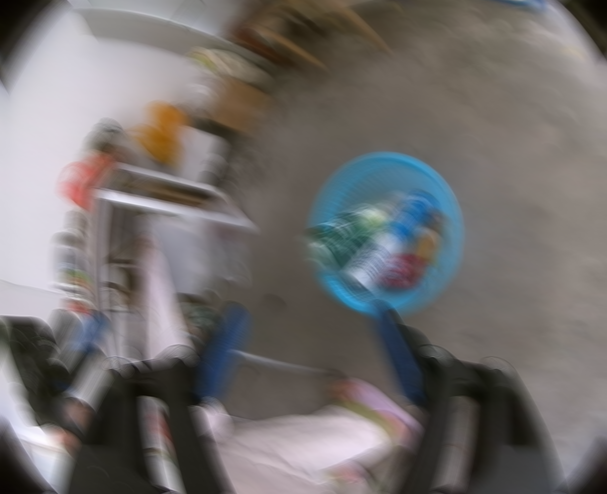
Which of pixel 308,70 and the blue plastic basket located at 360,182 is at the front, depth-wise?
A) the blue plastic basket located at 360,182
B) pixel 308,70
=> A
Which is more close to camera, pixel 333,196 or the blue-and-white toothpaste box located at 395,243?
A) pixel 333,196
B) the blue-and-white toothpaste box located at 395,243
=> B
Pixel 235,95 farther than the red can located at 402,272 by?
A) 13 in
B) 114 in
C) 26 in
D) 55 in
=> C
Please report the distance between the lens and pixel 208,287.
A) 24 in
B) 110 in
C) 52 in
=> C
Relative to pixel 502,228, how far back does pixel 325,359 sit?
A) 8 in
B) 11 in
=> B
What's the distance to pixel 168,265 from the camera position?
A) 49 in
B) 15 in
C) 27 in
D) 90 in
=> A
